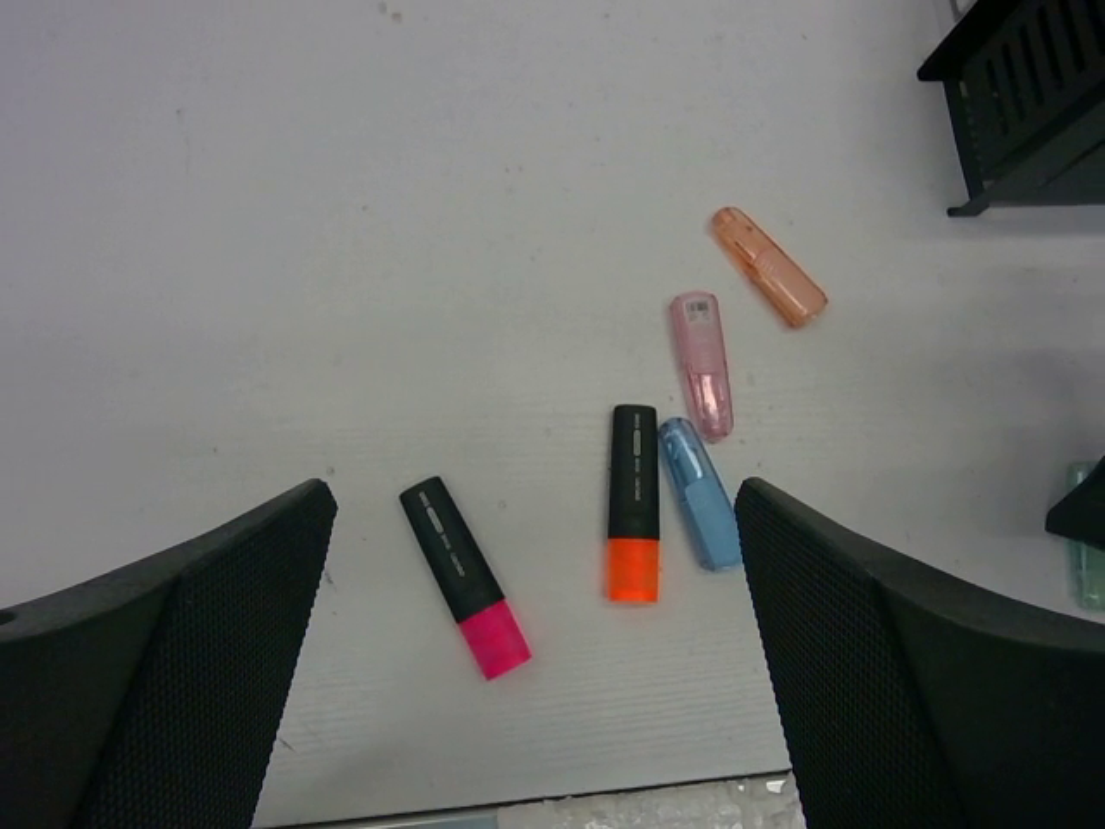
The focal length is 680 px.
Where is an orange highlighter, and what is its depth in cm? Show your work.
Location: (634, 449)
Edge pixels: (632, 405), (632, 601)
Size in the image = 601 - 405 = 196 px
True size: about 10.4 cm
Distance from the camera = focal length * true size / size in the image = 680 * 10.4 / 196 = 36.1 cm
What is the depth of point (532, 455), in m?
0.369
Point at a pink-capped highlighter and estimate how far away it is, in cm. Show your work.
Location: (696, 320)
Edge pixels: (691, 292), (716, 442)
Size in the image = sqrt((716 - 691)^2 + (442 - 292)^2) = 152 px
True size: about 8.6 cm
Distance from the camera = focal length * true size / size in the image = 680 * 8.6 / 152 = 38.5 cm
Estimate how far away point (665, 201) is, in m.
0.409
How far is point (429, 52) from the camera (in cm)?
41.6
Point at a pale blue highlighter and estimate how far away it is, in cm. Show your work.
Location: (703, 501)
Edge pixels: (677, 418), (727, 569)
Size in the image = sqrt((727 - 677)^2 + (569 - 418)^2) = 159 px
True size: about 8.4 cm
Distance from the camera = focal length * true size / size in the image = 680 * 8.4 / 159 = 35.9 cm
